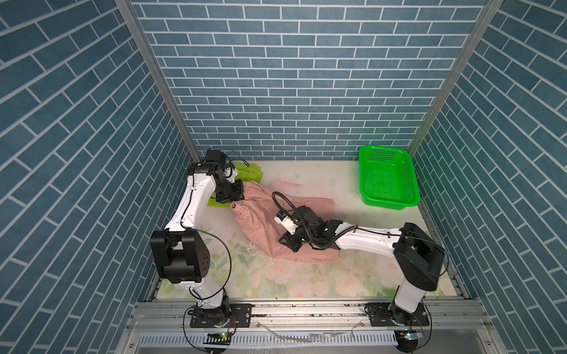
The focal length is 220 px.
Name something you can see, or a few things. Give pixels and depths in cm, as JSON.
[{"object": "green plastic basket", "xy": [388, 175], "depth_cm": 118.2}]
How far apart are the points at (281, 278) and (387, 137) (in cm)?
87.9
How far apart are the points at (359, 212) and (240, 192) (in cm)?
58.2
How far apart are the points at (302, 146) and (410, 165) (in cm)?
56.7
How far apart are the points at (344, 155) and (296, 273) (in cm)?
72.3
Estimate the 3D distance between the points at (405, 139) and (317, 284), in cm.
88.0
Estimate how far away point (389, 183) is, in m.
1.142
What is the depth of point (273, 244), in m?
0.890
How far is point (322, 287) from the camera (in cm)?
82.0
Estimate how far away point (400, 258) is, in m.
0.464
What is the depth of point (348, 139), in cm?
117.6
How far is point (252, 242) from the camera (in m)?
0.846
